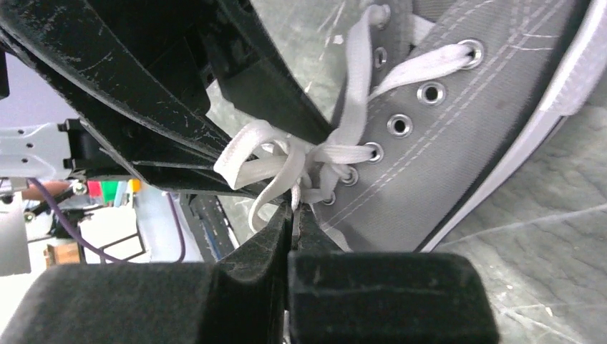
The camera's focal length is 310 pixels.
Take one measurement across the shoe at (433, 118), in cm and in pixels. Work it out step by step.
Physical size ≈ 8.3 cm
Opposite edges: (349, 31), (498, 185)
Apparent size = √((498 − 349)² + (185 − 31)²) = 214 px
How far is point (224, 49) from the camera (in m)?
0.146
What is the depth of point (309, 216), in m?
0.117
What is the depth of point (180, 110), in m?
0.116
